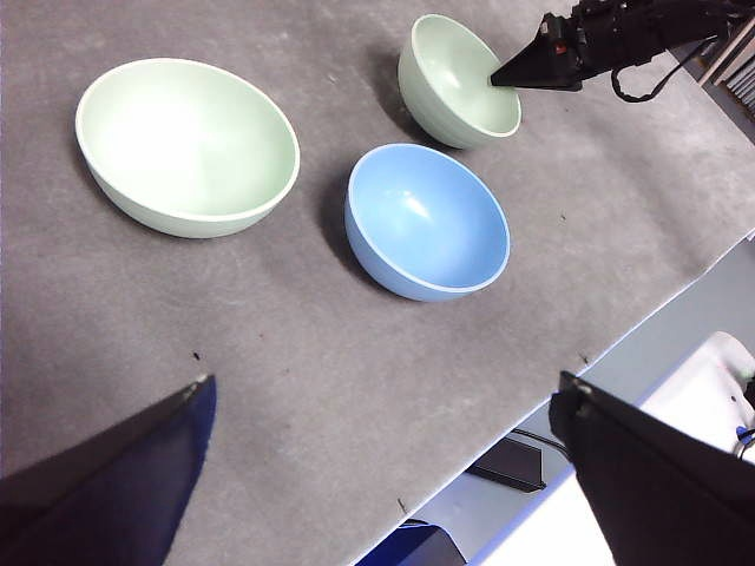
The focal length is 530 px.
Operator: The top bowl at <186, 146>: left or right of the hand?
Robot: Left.
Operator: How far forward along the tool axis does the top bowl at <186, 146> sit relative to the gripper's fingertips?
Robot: 11.7 inches.
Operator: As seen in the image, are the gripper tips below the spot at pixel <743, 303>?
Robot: Yes.
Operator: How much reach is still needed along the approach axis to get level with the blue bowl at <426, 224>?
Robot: 13.2 inches.
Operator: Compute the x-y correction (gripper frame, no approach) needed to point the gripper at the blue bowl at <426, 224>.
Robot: Right: 1.4 inches, down: 1.6 inches.
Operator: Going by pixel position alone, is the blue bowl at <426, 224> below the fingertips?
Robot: No.
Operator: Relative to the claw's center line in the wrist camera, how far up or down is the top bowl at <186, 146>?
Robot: Up: 1.1 inches.
